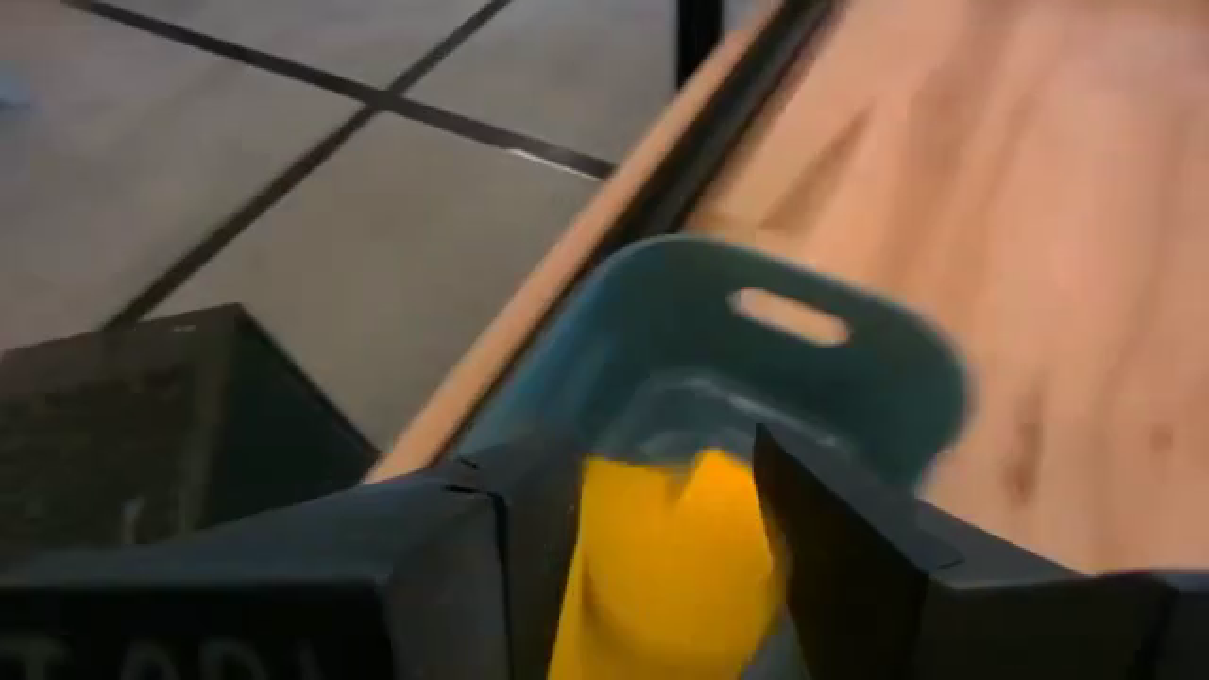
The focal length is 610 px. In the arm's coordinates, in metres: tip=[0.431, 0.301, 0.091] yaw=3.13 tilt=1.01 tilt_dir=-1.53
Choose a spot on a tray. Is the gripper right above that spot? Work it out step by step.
Tray: pixel (756, 359)
Spot straight below the gripper: (673, 597)
Error right in the image ≈ 0.031 m
Error up in the image ≈ 0.065 m
Image right, in the arm's axes = (cos(yaw), sin(yaw)) = (cos(3.13), sin(3.13)) = (-1.000, 0.012)
Image up, in the arm's axes = (-sin(yaw), cos(yaw)) = (-0.012, -1.000)
Move = error right × image right + error up × image up = 0.031 × (-1.000, 0.012) + 0.065 × (-0.012, -1.000) = (-0.032, -0.065) m
Goal = tip + move = (0.431, 0.301) + (-0.032, -0.065) = (0.399, 0.236) m
Distance to move = √((-0.032)² + (-0.065)²) = 0.072 m
Lined up (within 0.02 m)? 0.072 ≥ 0.02, so no
